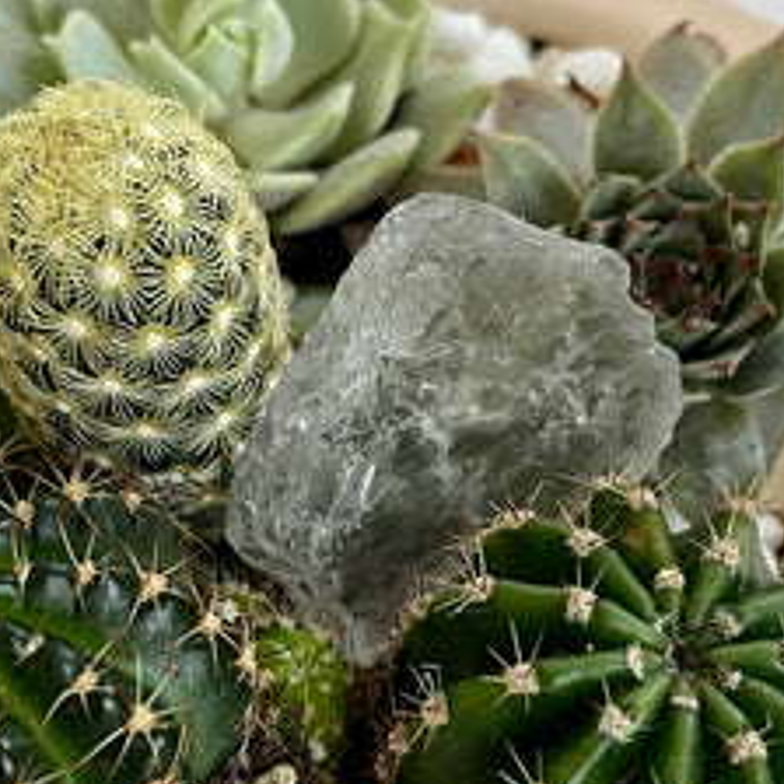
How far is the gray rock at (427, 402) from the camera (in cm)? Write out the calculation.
Opposite edges: (227, 540), (628, 269)
Actual span ≈ 6.8 cm
Apparent span = √((628 − 227)² + (540 − 269)²) = 484 px
Focal length ≈ 1960 px
Distance from the camera = focal length × actual span ÷ apparent span = 1960 × 6.8 ÷ 484 = 27.5 cm
